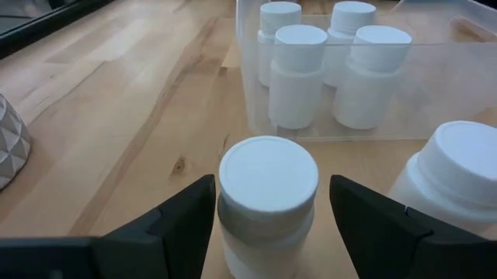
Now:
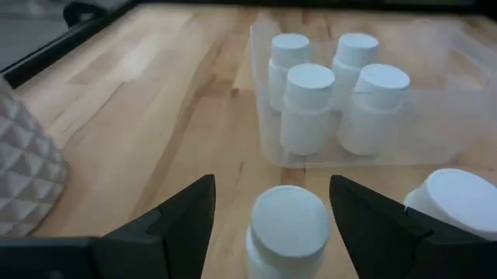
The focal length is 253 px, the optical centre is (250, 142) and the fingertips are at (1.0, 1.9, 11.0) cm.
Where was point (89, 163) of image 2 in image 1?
[58, 138]
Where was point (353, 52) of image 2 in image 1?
[349, 18]
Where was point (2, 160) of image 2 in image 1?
out of view
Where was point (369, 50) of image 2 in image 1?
[366, 16]
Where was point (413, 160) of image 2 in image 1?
[413, 135]
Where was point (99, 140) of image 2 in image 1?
[72, 116]
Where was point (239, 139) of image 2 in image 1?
[225, 115]
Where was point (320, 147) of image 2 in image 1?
[312, 120]
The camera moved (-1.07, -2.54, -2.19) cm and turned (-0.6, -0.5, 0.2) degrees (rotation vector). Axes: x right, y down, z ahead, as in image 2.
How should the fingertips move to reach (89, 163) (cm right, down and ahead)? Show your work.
Same point in image 1: (58, 138)
Lens distortion: small
Corrected for the turn = (58, 138) rotated by (0.6, 0.5, -0.2) degrees = (61, 136)
Disparity in x = 61 - 89 = -28 px
Pixels from centre = 61 - 250 = -189 px
Depth = (focal length * move right - pixels from centre * move ahead) / disparity = (253 * (-1.07) - (-189) * (-2.19)) / (-28) = (-270.71 - 413.91) / (-28) = -684.62 / (-28) = 24.5 cm
Right of the camera ~ -15.8 cm
Down from the camera ~ 2.1 cm
From the fingertips = (right, down, depth) - fingertips = (-15.8, 2.1, 24.5) - (1.0, 1.9, 11.0) = (-16.8, 0.2, 13.5) cm
If I closed now, would that point be between the fingertips? no
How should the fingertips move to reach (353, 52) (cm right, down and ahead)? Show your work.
Same point in image 1: (349, 18)
Lens distortion: small
Corrected for the turn = (349, 18) rotated by (0.6, 0.5, -0.2) degrees = (352, 14)
Disparity in y = 14 - 52 = -38 px
Pixels from centre = 14 - 142 = -128 px
Depth = (focal length * move down - pixels from centre * move ahead) / disparity = (253 * (-2.54) - (-128) * (-2.19)) / (-38) = (-642.62 - 280.32) / (-38) = -922.94 / (-38) = 24.3 cm
Right of the camera ~ 10.0 cm
Down from the camera ~ -8.8 cm
From the fingertips = (right, down, depth) - fingertips = (10.0, -8.8, 24.3) - (1.0, 1.9, 11.0) = (9.0, -10.7, 13.3) cm
If I closed now, would that point be between the fingertips? no
